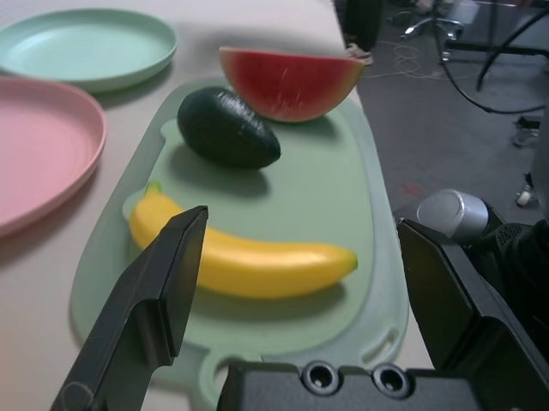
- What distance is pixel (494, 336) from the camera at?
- Its depth is about 7.7 cm.
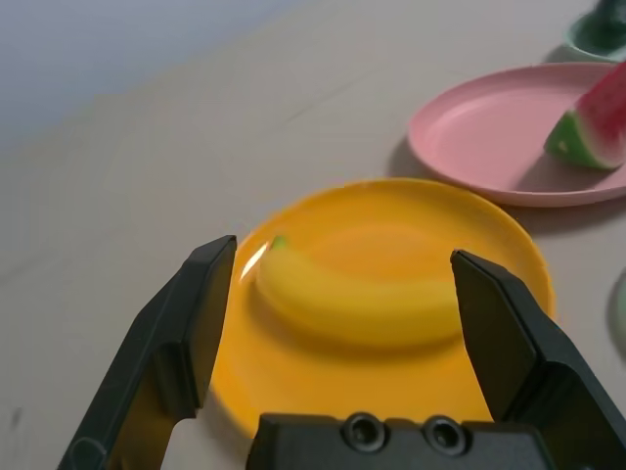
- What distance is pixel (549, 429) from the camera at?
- Its depth is about 8.1 cm.
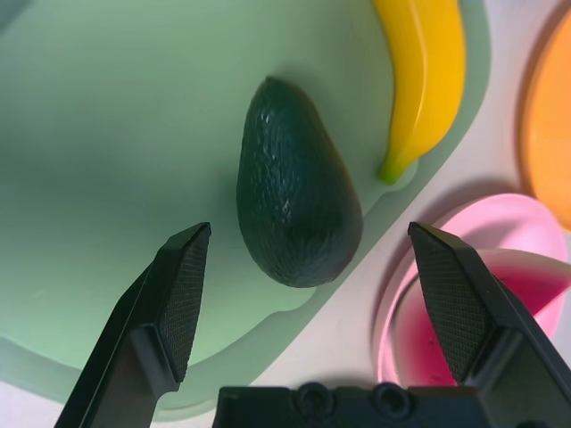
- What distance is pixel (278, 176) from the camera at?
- Its depth is about 14.4 cm.
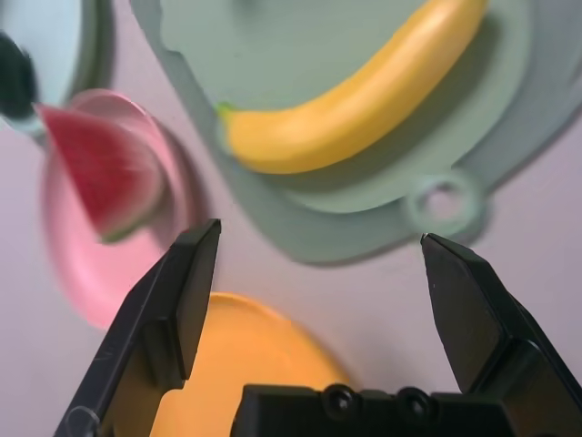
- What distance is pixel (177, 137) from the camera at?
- Its depth is about 26.7 cm.
